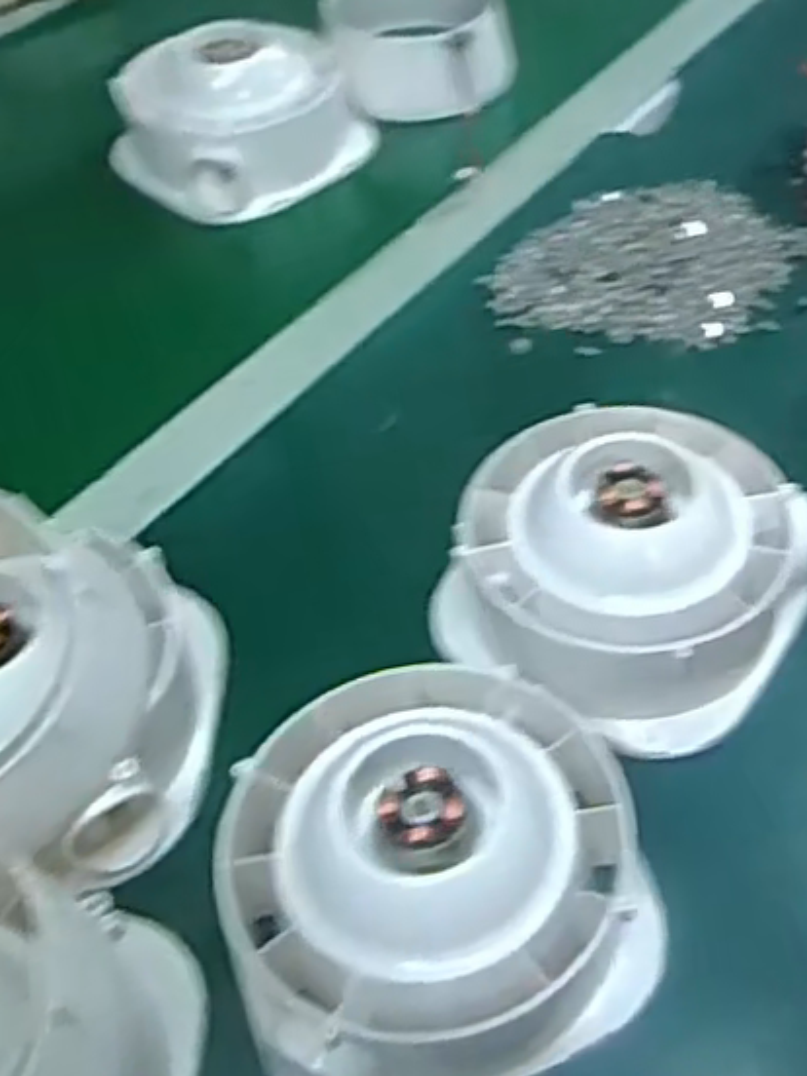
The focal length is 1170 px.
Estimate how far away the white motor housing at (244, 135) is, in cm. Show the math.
Edges: (113, 144), (379, 142)
Physical size ≈ 16.4 cm
Apparent size = √((379 - 113)² + (144 - 142)²) = 266 px
Distance = focal length · physical size / apparent size = 1170 · 16.4 / 266 = 72.1 cm
